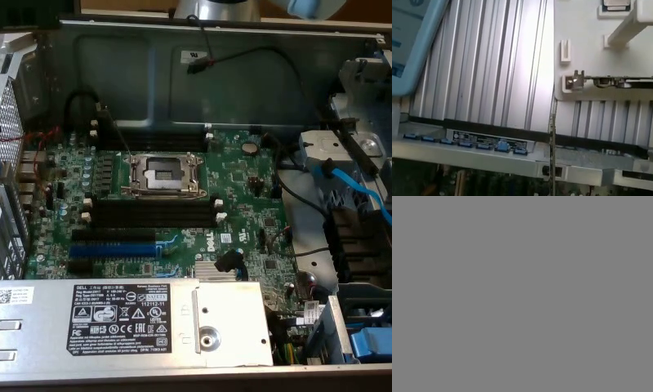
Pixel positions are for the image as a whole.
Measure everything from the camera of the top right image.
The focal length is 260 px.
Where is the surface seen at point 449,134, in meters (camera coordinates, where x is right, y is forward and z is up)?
(-0.117, 0.416, -0.058)

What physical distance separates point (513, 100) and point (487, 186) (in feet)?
0.472

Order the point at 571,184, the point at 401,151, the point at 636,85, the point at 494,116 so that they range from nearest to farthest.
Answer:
the point at 401,151, the point at 636,85, the point at 571,184, the point at 494,116

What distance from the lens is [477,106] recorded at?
43.0 cm

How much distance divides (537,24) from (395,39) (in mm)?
228

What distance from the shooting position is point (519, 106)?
0.427 meters

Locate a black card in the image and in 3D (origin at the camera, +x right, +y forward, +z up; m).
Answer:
[633,84], at (0.149, 0.338, 0.019)

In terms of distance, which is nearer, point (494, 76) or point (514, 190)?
point (514, 190)

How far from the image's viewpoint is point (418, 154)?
262 millimetres

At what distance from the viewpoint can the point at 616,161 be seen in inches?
12.30

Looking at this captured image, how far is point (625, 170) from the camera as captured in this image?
0.261m

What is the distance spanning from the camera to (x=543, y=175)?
252 millimetres

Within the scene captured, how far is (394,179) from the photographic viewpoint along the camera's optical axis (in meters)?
0.292

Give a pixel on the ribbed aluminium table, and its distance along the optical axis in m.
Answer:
(490, 46), 0.440 m

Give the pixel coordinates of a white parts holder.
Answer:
[587, 46]

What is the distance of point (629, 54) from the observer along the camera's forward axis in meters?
0.410

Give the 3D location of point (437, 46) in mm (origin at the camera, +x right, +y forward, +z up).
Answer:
(-143, 442, 87)

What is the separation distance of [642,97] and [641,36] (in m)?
0.099

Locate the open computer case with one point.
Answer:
[523,148]

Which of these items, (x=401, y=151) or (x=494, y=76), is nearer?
(x=401, y=151)

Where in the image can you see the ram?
[552, 165]

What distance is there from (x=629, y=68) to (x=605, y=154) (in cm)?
14.5
